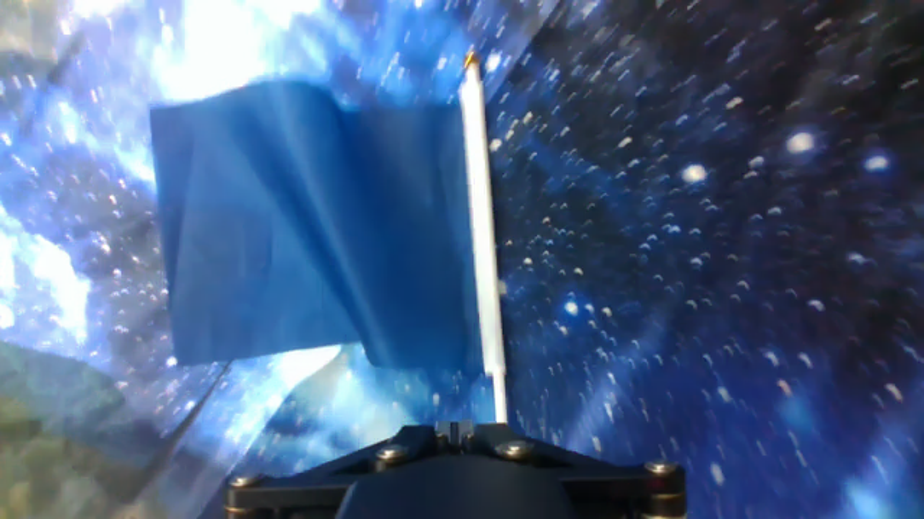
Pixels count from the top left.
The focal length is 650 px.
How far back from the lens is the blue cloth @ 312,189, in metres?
0.305 metres.
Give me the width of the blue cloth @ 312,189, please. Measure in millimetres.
157 millimetres.
